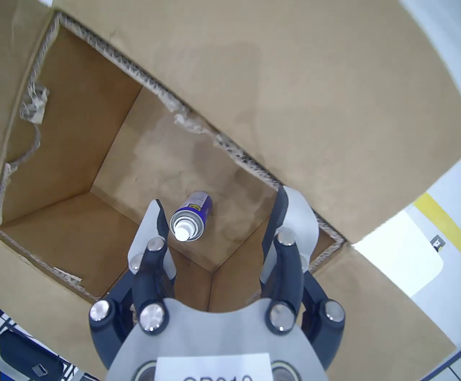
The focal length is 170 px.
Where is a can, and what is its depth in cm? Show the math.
Pixel: (191, 216)
Opposite edges: (181, 206), (205, 228)
Size in the image = sqrt((205 - 181)**2 + (228 - 206)**2) = 33 px
Real size ~ 4.1 cm
Distance from the camera = focal length * real size / size in the image = 170 * 4.1 / 33 = 21.1 cm
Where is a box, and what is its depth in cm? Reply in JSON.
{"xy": [288, 90], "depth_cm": 10.8}
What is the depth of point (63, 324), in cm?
19.4
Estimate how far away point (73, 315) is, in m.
0.190
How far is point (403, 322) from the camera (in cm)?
13.0
